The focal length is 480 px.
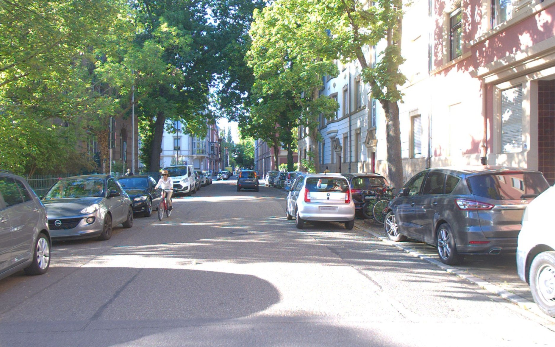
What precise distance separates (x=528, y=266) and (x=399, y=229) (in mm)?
5291

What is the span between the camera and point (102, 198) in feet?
36.6

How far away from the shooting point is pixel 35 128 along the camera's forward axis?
1722 cm

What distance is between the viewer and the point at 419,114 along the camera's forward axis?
20291mm

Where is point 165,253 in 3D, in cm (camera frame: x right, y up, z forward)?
(-214, -145, 919)

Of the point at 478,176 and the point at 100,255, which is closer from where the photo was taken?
the point at 478,176

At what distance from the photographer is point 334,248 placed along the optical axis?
9.92m

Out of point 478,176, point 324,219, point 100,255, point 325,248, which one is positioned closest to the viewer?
point 478,176

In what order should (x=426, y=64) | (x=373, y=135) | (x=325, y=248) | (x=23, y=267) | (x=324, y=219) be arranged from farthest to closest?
(x=373, y=135) → (x=426, y=64) → (x=324, y=219) → (x=325, y=248) → (x=23, y=267)

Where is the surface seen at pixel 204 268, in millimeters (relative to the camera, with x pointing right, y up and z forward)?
(-1176, -1451, 7736)

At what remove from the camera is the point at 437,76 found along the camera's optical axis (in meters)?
18.0

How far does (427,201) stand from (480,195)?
4.99ft

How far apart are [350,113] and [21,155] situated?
20717mm

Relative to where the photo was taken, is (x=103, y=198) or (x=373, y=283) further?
(x=103, y=198)

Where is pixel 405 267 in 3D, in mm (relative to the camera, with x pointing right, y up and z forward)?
(2162, -1504, 8085)

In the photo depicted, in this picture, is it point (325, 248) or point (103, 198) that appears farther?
point (103, 198)

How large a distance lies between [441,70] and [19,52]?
13716 mm

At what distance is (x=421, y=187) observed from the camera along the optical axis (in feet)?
31.8

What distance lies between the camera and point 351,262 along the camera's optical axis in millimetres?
8376

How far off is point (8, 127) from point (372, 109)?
18.5 meters

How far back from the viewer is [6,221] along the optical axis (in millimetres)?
6349

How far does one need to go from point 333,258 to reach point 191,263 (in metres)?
2.52

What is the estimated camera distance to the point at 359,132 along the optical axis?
3062 cm
